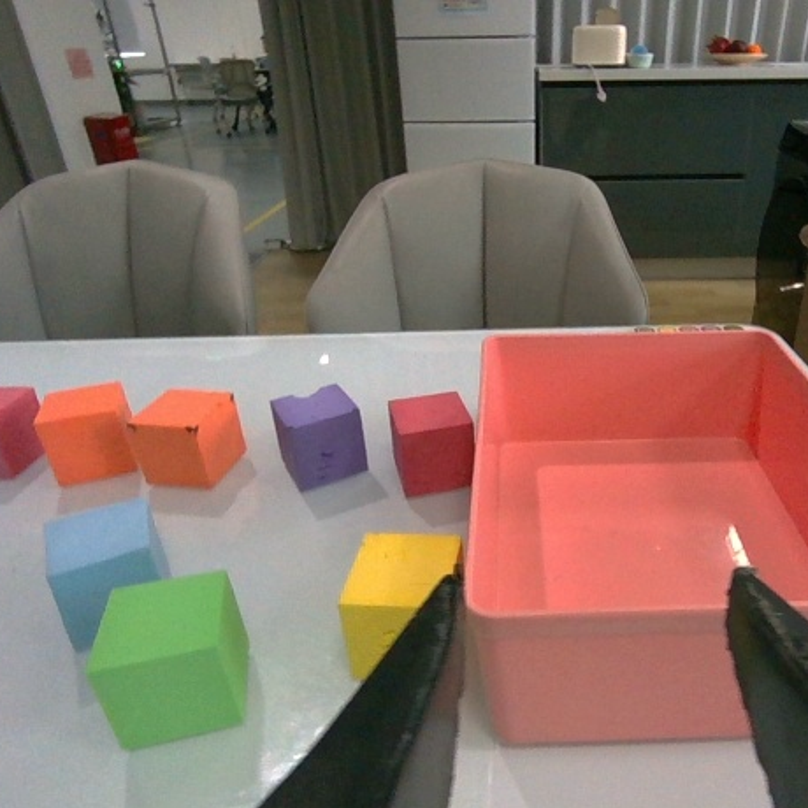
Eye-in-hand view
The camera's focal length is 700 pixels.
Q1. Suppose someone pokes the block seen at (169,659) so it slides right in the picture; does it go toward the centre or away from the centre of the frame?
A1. Toward the centre.

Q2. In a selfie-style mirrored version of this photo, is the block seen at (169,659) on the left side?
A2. No.

